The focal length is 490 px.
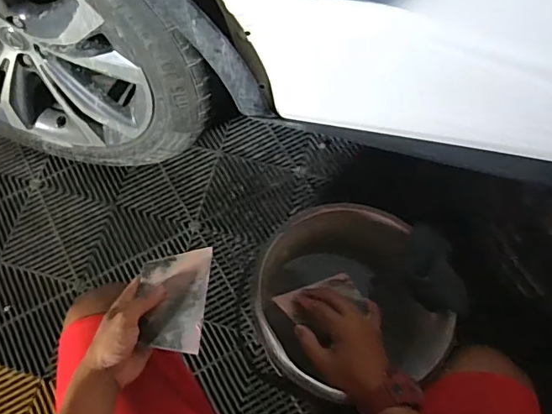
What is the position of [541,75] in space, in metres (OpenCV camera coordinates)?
(0.297, -0.149, 0.585)

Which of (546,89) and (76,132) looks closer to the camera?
(546,89)

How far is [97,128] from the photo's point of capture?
963 millimetres

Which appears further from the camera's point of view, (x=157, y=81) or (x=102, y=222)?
(x=102, y=222)

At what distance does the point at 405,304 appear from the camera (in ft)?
2.710

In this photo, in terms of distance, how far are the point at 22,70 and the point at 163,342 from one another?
2.079ft

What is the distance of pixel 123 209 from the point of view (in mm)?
1109

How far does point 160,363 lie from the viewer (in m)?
0.640

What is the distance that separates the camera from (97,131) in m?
0.966

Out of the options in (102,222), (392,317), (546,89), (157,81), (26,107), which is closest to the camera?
(546,89)

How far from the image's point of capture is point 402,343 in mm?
844

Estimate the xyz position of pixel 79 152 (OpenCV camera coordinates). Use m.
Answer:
(-0.453, -0.126, 1.079)

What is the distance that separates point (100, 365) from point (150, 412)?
111 millimetres

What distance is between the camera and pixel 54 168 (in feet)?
3.720

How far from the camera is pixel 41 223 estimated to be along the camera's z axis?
1073 millimetres

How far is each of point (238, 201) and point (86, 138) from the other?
0.366 meters

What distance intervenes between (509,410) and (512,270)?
0.359m

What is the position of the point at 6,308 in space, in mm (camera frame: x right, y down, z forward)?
(-581, 219, 999)

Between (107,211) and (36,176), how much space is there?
20.0cm

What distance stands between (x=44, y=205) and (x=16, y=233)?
9.0cm

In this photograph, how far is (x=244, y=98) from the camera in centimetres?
70.2

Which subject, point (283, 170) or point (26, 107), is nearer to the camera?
point (26, 107)

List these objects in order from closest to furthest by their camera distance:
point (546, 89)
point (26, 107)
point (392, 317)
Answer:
point (546, 89)
point (392, 317)
point (26, 107)
